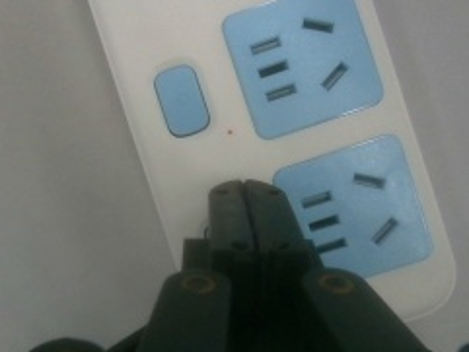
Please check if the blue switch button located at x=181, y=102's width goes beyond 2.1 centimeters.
No
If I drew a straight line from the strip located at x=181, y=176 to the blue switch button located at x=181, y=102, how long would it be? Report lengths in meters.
~0.019 meters
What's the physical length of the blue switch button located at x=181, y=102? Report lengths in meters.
About 0.018 meters, I think.
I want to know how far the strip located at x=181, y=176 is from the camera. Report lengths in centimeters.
The strip located at x=181, y=176 sits about 11.3 centimeters away.
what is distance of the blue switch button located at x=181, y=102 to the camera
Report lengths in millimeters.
Roughly 111 millimeters.
